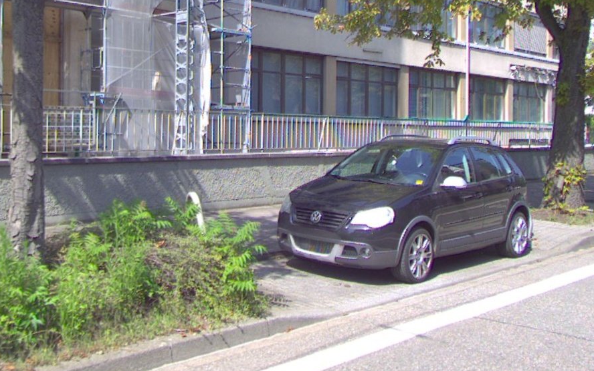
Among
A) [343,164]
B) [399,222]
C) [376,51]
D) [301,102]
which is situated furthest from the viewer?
[376,51]

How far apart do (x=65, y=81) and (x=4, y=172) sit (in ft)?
24.7

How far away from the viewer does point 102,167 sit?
9.75 meters

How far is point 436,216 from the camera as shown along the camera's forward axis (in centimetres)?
767

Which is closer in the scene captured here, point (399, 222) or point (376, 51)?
point (399, 222)

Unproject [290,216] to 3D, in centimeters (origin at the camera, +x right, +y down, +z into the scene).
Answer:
(-9, 33, 766)

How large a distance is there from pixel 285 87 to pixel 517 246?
60.8ft

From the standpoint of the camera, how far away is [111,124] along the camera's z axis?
16511 mm

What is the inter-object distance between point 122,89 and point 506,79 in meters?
31.8

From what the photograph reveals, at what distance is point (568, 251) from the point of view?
9944 millimetres

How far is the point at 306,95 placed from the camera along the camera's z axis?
27.9 meters

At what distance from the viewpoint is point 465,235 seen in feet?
27.3

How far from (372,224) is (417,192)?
0.65 metres

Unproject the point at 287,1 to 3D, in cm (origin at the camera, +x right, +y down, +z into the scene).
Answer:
(-40, -711, 2663)

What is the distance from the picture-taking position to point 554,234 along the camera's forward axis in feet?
35.2

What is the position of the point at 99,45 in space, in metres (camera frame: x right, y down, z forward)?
(-4.59, -3.16, 14.89)

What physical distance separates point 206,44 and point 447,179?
1008cm

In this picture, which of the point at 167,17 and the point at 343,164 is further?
the point at 167,17

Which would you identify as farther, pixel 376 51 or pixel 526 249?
pixel 376 51

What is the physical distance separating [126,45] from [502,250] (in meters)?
9.55

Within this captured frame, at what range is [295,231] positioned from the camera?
7604 millimetres

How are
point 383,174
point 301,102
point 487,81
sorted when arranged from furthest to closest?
point 487,81
point 301,102
point 383,174

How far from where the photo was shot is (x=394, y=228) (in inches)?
288
